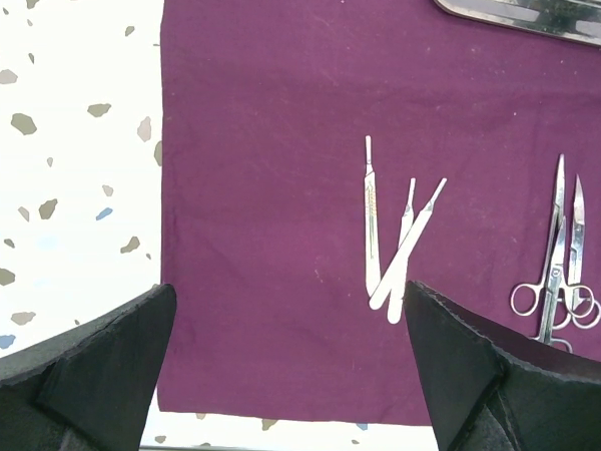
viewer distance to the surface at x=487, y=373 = 8 cm
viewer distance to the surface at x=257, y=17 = 31 cm
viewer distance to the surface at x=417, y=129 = 32 cm
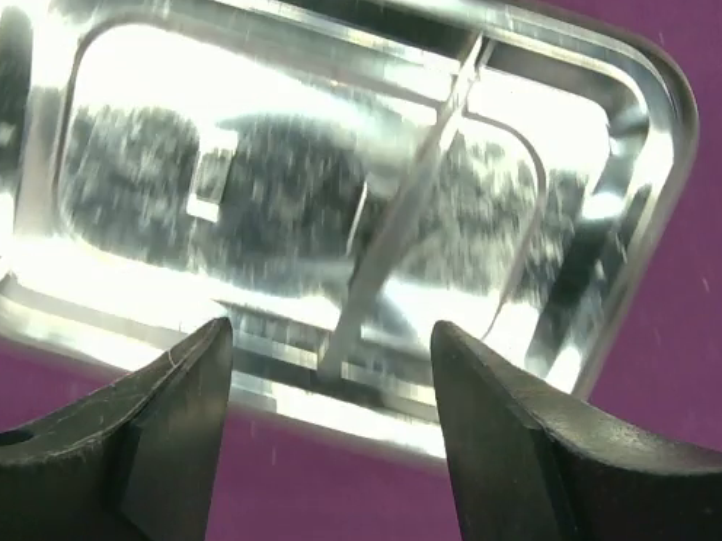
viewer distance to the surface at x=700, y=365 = 22 cm
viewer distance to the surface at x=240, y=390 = 23 cm
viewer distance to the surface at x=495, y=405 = 9 cm
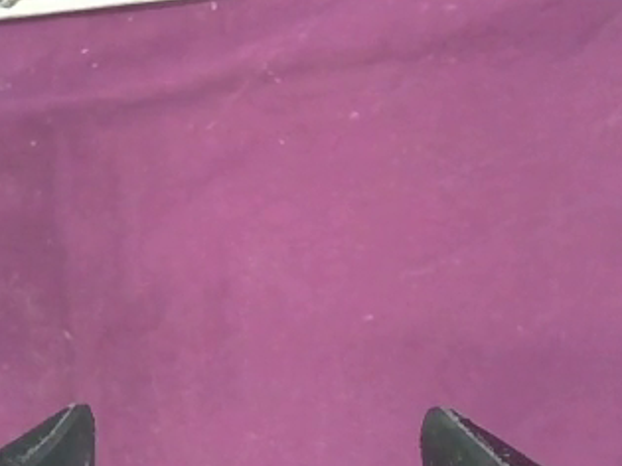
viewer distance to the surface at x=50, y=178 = 42 cm
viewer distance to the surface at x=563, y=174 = 30 cm
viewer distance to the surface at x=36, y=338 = 43 cm
